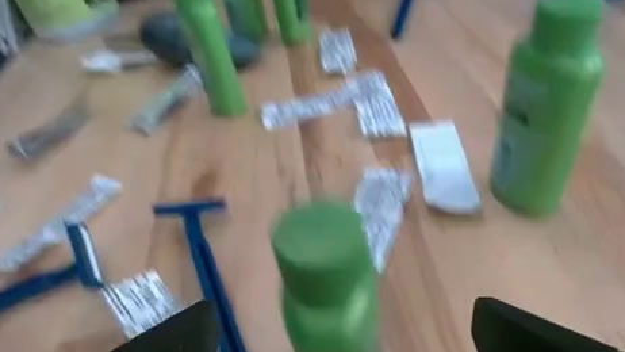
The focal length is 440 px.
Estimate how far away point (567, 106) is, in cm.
17.7
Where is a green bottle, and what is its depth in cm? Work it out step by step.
Position in the image: (556, 61)
Edge pixels: (506, 87), (589, 114)
Size in the image = √((589 − 506)² + (114 − 87)²) = 87 px
Physical size ≈ 3.5 cm
Depth = focal length × physical size ÷ size in the image = 440 × 3.5 ÷ 87 = 17.7 cm
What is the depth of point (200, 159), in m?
0.305
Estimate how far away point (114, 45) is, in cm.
48.3
